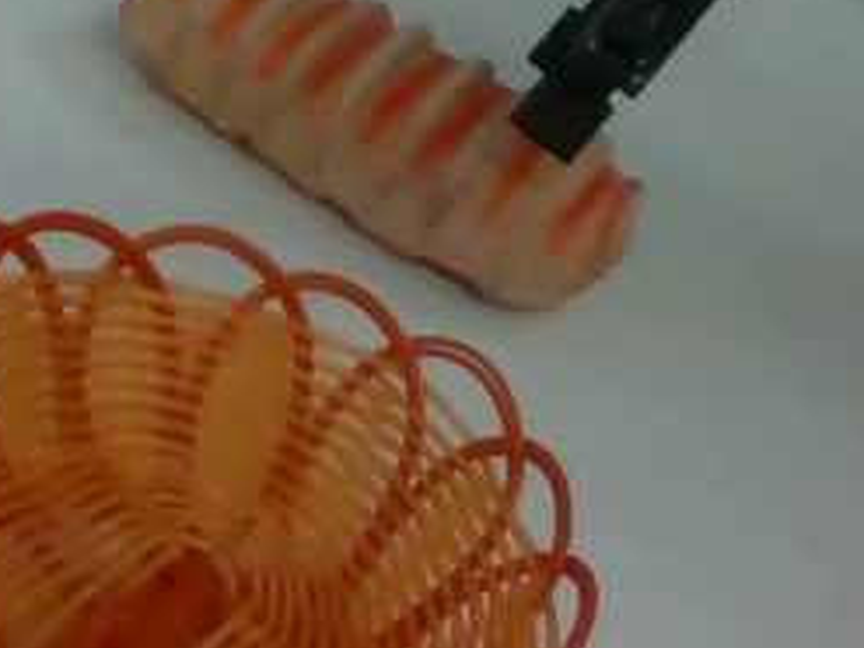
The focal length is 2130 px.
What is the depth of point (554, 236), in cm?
50.2
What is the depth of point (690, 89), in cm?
66.6
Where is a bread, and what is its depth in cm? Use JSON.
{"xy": [320, 71], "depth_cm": 51.9}
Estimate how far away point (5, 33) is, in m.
0.55
